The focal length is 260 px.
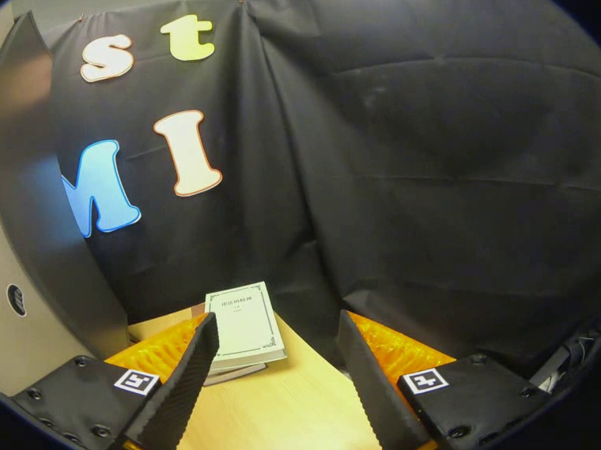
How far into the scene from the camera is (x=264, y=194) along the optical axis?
2.671ft

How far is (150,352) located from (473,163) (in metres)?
0.661

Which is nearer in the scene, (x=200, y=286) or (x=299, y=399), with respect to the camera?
(x=299, y=399)

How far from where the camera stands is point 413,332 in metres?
0.763

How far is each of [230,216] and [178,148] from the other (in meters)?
0.300

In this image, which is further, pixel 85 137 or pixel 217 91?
pixel 217 91

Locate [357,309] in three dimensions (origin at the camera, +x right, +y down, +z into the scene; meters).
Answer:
(0.198, 0.329, 0.813)

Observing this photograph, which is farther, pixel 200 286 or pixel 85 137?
pixel 200 286

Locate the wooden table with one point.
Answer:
(277,427)

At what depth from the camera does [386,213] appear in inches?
27.43

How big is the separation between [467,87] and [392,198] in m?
0.403

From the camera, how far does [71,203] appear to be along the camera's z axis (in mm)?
475

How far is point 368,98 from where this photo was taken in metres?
0.589

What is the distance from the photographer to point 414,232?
2.149 feet

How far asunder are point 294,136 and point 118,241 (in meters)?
0.660

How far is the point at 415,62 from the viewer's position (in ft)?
1.495

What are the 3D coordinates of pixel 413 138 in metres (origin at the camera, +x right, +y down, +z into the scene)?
(0.291, -0.242, 0.560)

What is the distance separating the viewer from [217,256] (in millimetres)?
791
